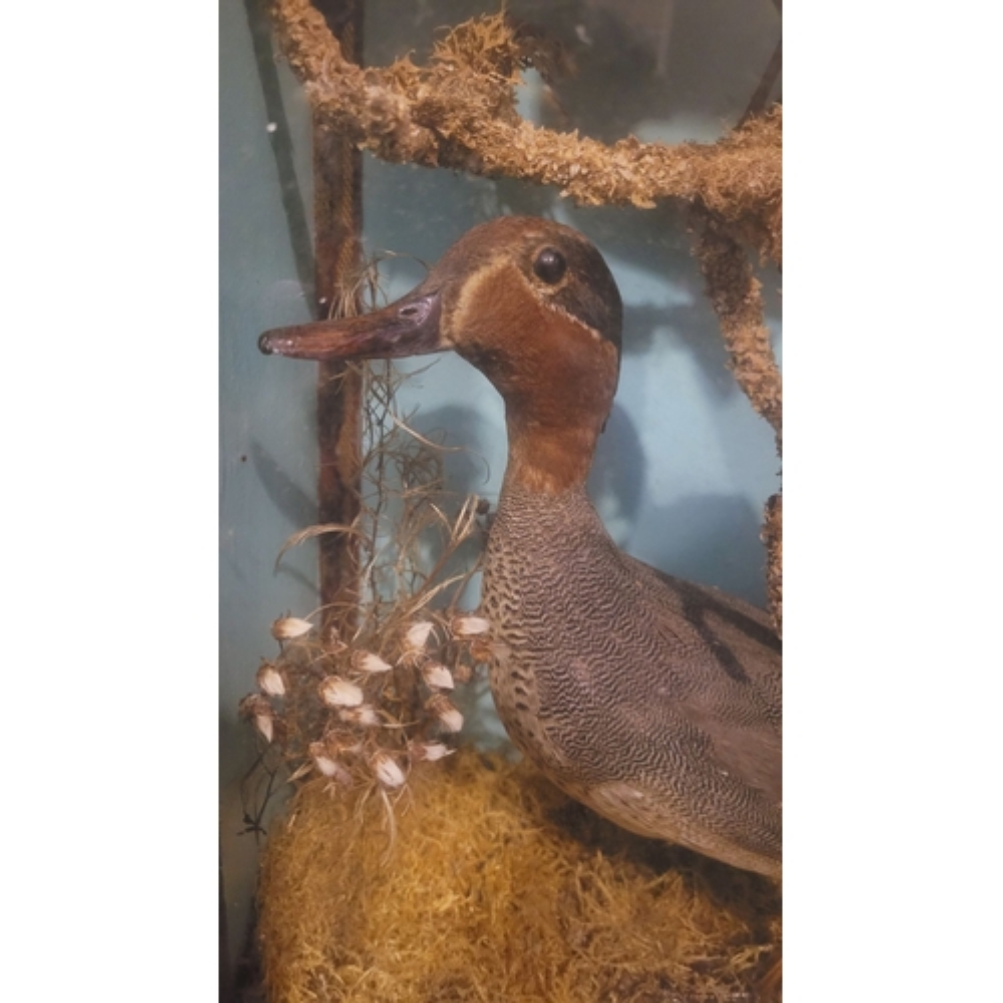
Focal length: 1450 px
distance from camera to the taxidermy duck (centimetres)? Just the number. 32.1
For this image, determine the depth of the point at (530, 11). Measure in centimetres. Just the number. 30.8
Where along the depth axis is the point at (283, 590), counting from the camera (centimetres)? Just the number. 32.1
